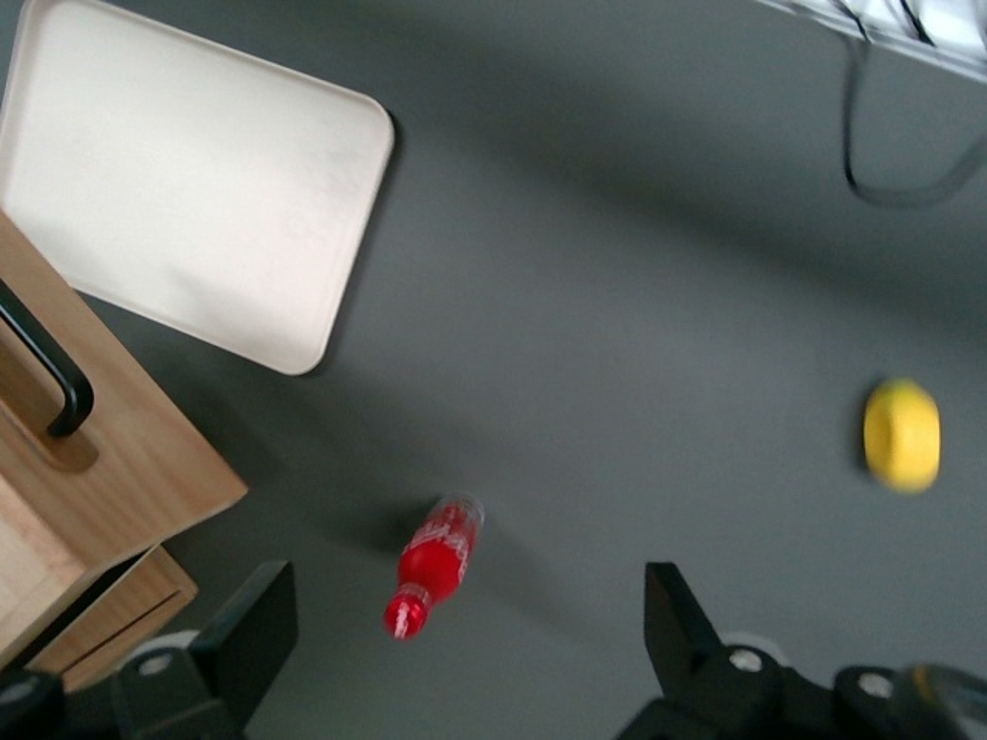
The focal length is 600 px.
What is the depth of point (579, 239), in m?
0.537
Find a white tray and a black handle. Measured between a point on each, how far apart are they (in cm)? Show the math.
White tray: at (193, 178), depth ≈ 57.5 cm
Black handle: at (28, 330), depth ≈ 31.2 cm
Gap across the image ≈ 17.4 cm
Depth gap = 57.5 - 31.2 = 26.3 cm
Straight-line distance = √(gap across the image² + depth gap²) = √(17.4² + 26.3²) = 31.5 cm
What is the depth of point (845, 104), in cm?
49.7
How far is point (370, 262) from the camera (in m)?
0.564
